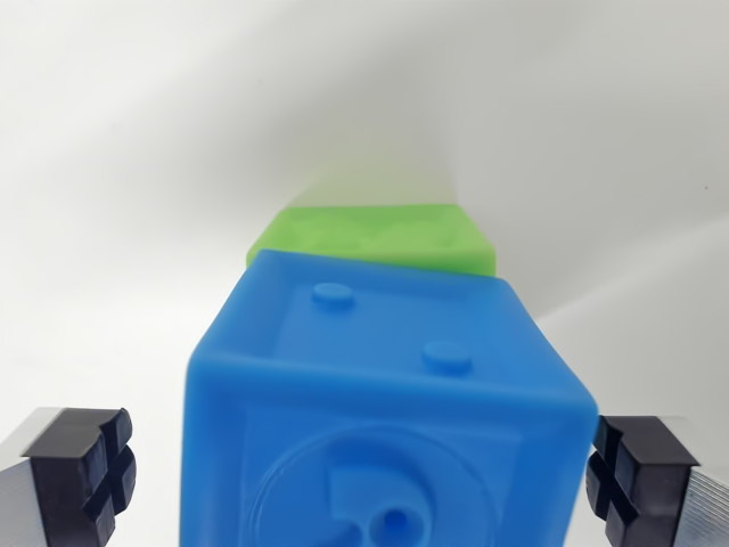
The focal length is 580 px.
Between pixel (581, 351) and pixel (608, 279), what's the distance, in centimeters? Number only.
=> 2.5
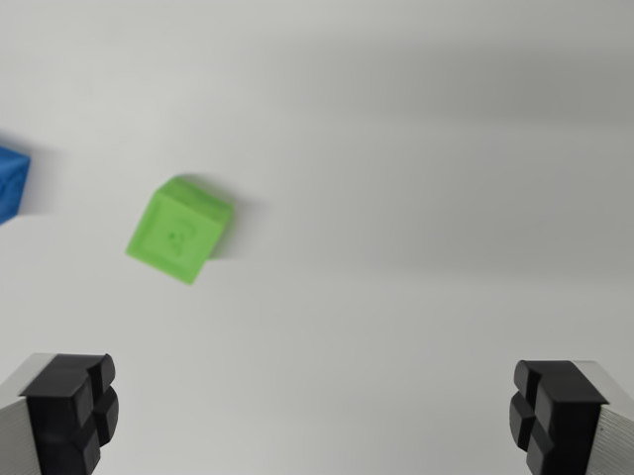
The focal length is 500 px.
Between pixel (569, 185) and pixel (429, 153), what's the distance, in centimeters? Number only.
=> 12.1
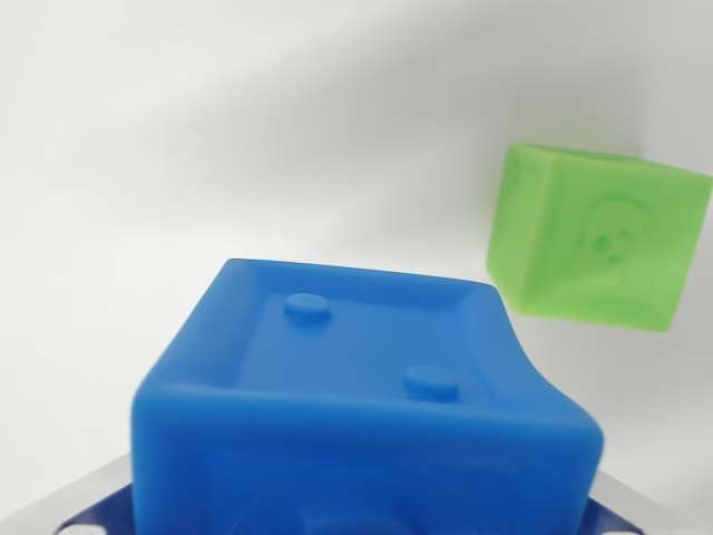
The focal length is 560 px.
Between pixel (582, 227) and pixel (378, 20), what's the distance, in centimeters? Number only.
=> 10.8
